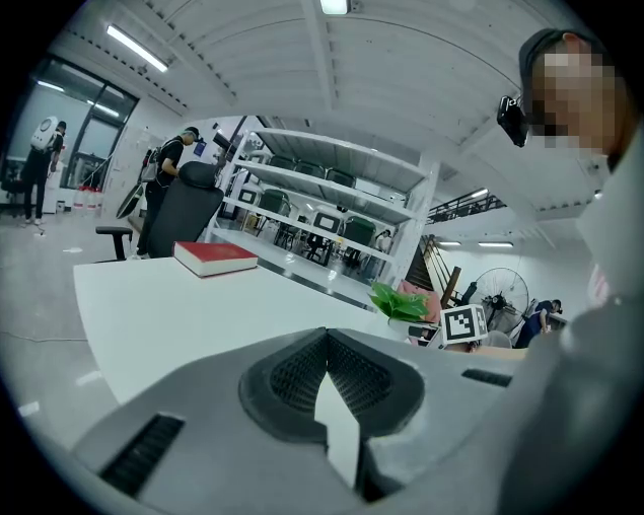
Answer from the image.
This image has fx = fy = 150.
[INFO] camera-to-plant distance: 34 cm
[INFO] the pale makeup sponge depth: no pale makeup sponge in this image
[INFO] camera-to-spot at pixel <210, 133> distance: 303 cm
